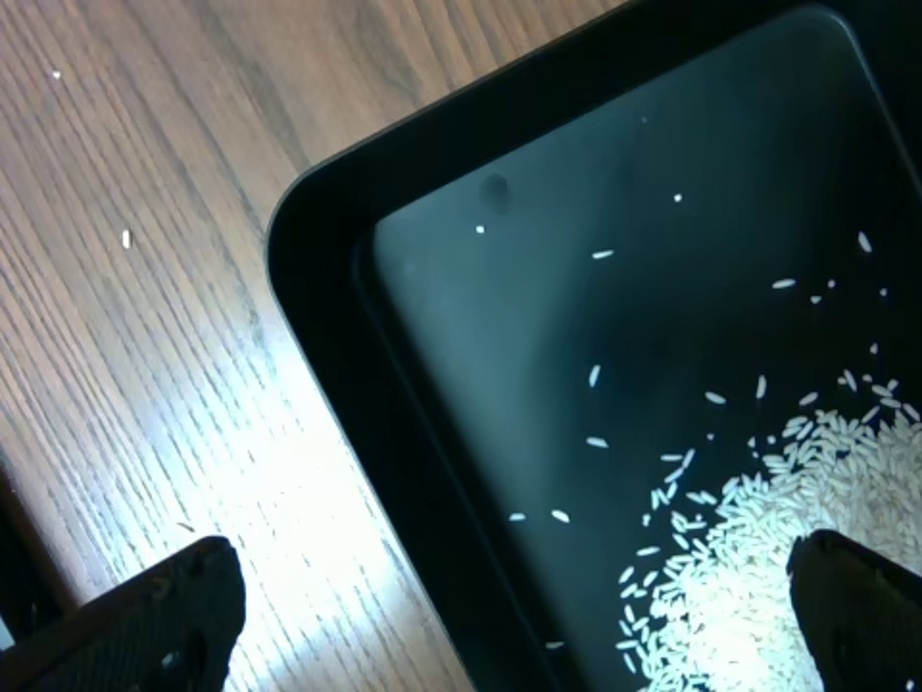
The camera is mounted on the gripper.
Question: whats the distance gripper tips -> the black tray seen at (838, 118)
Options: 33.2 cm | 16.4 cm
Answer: 16.4 cm

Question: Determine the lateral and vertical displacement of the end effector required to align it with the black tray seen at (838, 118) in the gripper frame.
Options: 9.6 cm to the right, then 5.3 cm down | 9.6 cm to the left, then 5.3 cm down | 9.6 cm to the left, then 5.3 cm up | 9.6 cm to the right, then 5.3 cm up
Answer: 9.6 cm to the right, then 5.3 cm up

